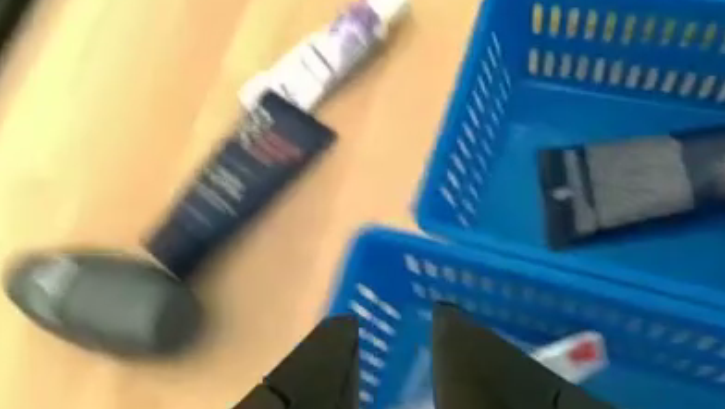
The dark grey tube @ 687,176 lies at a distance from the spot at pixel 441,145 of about 0.095 m.
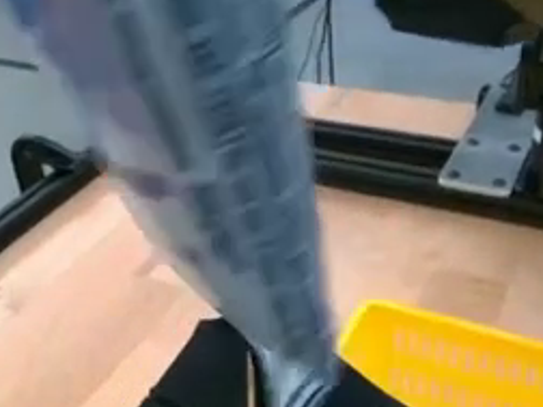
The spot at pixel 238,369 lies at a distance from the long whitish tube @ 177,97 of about 0.041 m.
